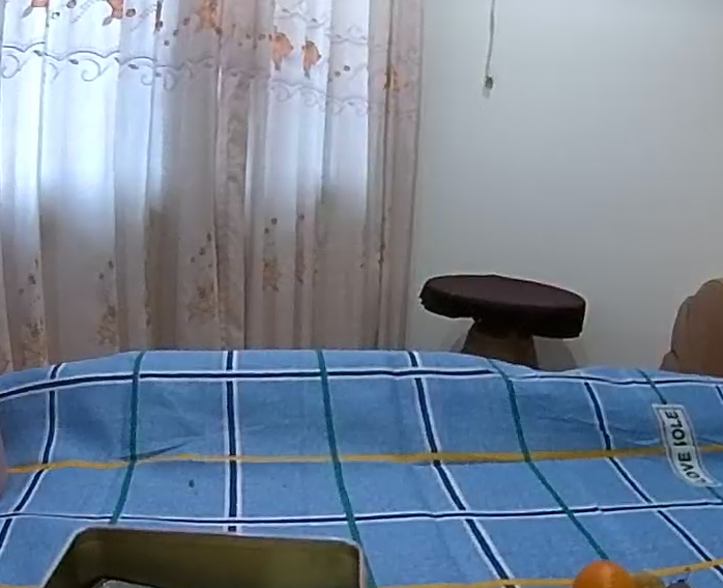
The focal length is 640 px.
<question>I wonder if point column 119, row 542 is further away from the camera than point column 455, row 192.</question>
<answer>No.</answer>
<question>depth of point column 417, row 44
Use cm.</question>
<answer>Roughly 255 cm.</answer>
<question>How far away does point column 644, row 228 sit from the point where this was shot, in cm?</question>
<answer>Roughly 246 cm.</answer>
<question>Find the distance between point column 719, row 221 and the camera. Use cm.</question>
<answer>Roughly 232 cm.</answer>
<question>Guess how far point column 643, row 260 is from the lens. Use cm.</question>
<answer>Roughly 247 cm.</answer>
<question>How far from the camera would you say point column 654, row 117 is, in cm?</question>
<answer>Roughly 238 cm.</answer>
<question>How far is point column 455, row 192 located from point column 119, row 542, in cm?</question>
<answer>Roughly 256 cm.</answer>
